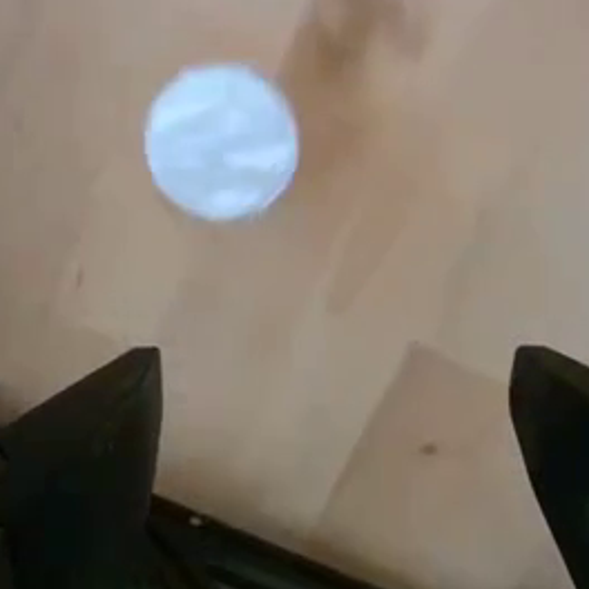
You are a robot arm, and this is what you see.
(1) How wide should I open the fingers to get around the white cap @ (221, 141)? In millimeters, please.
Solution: 45 millimeters
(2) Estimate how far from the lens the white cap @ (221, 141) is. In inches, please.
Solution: 8.3 inches
